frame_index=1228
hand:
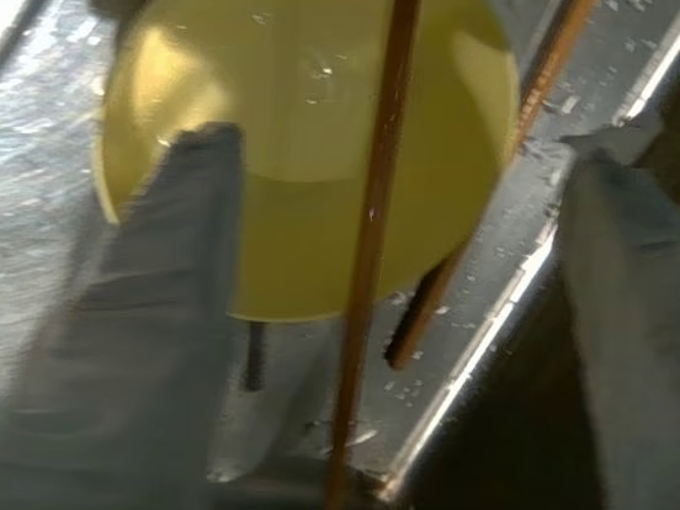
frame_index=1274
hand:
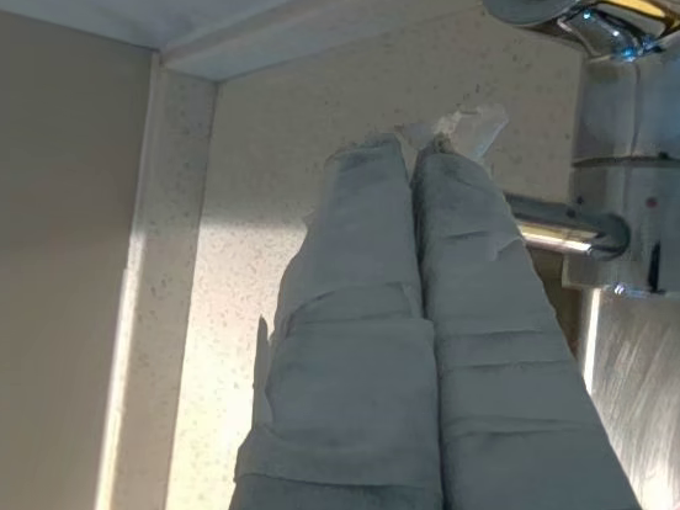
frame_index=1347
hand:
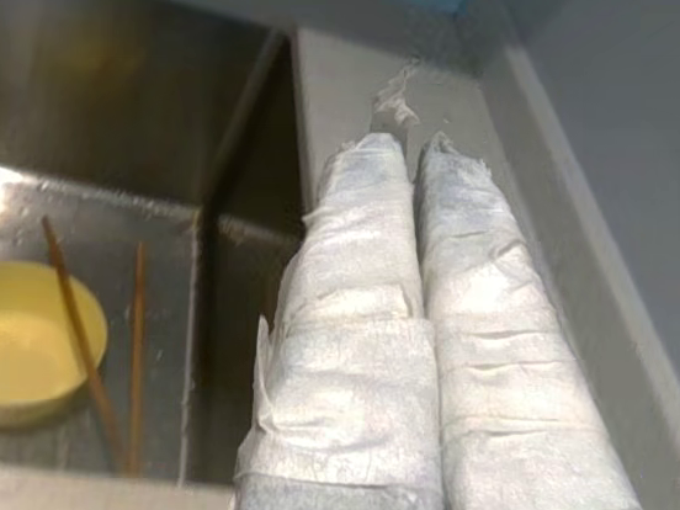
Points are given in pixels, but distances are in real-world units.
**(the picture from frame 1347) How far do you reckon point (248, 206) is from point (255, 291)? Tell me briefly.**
85 millimetres

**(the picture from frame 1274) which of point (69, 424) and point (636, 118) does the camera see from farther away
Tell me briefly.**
Looks like point (69, 424).

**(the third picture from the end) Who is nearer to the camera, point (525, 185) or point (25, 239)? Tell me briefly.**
Point (25, 239), by the look of it.

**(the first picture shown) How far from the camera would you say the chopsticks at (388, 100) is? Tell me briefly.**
Roughly 237 millimetres from the viewpoint.

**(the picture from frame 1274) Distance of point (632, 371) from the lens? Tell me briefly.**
499 millimetres.

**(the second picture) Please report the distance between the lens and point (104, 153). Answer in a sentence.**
I'd estimate 577 millimetres.

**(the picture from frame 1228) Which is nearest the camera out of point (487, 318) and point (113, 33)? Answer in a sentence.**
It looks like point (113, 33) is nearer.

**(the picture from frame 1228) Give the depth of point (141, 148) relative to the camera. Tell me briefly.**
About 221 millimetres.

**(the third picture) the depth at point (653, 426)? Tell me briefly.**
Close to 413 millimetres.

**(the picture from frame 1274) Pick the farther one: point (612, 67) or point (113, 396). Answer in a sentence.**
That would be point (113, 396).

